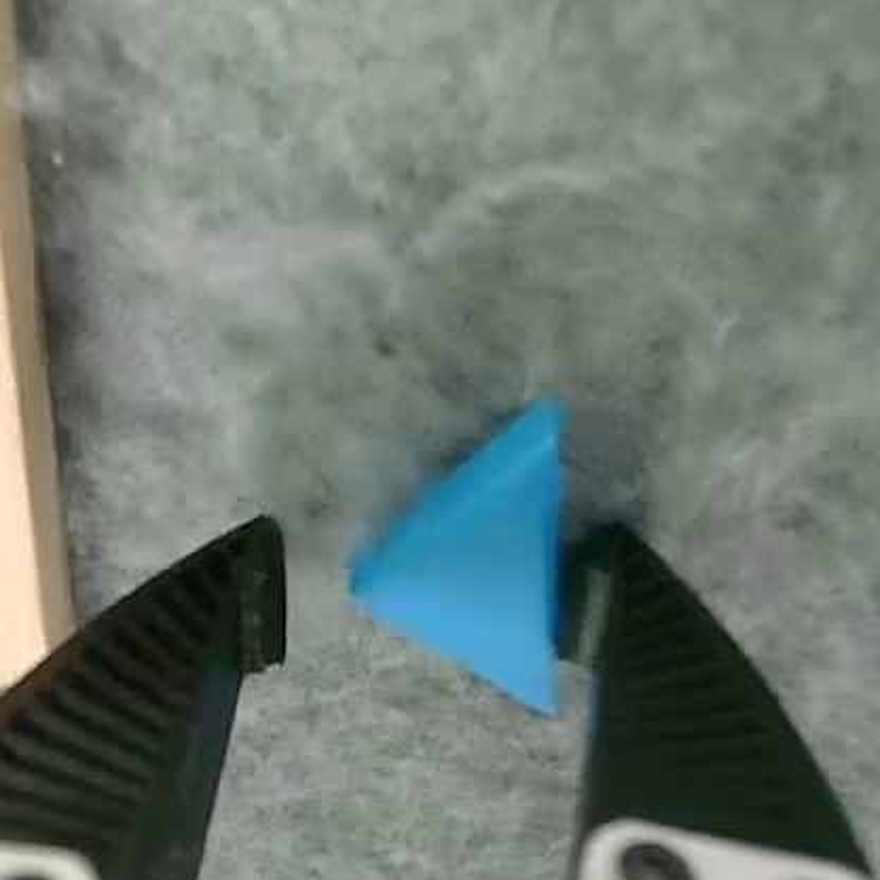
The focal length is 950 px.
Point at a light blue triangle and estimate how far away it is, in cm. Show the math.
Location: (477, 565)
Edge pixels: (358, 552), (559, 556)
Apparent size = sqrt((559 - 358)**2 + (556 - 552)**2) = 201 px
Actual size ~ 2.5 cm
Distance from the camera = focal length * actual size / apparent size = 950 * 2.5 / 201 = 11.8 cm
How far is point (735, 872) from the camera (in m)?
0.072
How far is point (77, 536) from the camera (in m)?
0.126
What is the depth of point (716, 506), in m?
0.113
